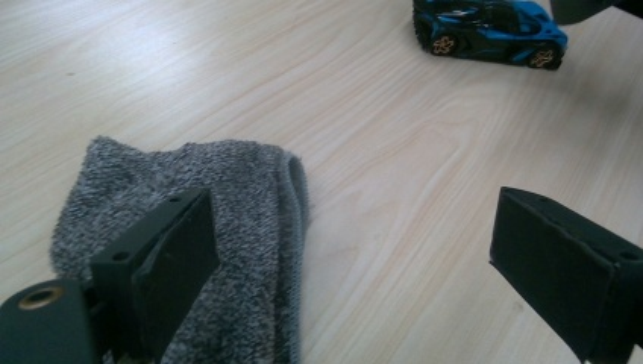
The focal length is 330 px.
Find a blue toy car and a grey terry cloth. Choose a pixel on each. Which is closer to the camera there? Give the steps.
Blue toy car: at (499, 31), depth ≈ 27.6 cm
Grey terry cloth: at (240, 329), depth ≈ 12.9 cm
Depths: 12.9 < 27.6
Closer to the camera: grey terry cloth
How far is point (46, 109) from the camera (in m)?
0.216
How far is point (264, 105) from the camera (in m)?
0.239
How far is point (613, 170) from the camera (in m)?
0.243
